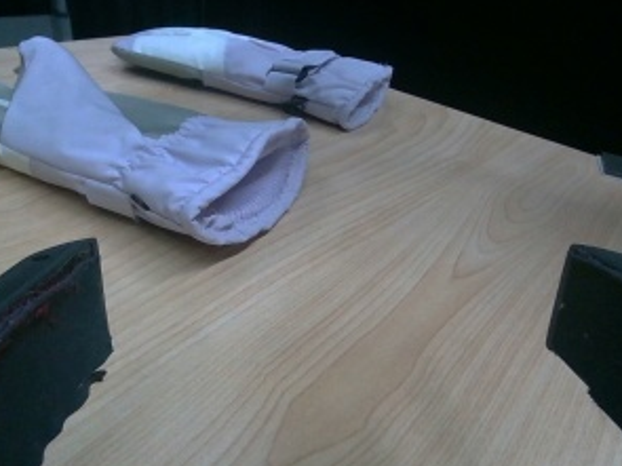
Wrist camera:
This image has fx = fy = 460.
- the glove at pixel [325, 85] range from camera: 0.35 m
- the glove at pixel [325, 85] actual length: 0.23 m
